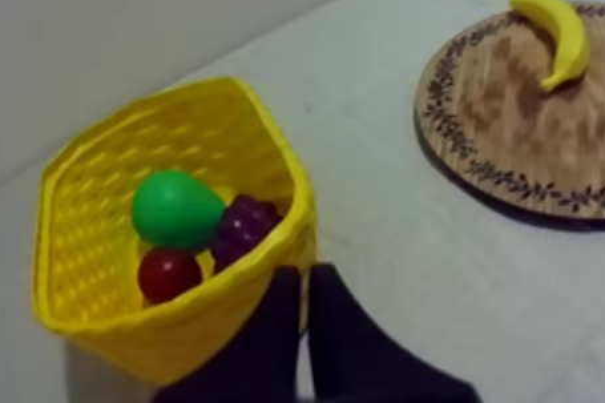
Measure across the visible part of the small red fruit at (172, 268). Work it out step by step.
True size ≈ 4.5 cm
Opposite edges: (140, 285), (195, 257)
Size in the image = √((195 − 140)² + (285 − 257)²) = 62 px
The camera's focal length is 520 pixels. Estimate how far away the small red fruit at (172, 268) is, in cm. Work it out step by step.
Depth = focal length × true size / size in the image = 520 × 4.5 / 62 = 37.7 cm
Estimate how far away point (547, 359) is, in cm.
24.9
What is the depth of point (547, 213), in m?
0.310
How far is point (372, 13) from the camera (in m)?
0.622
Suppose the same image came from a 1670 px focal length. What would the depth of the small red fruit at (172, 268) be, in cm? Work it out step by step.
Depth = focal length × true size / size in the image = 1670 × 4.5 / 62 = 121.2 cm
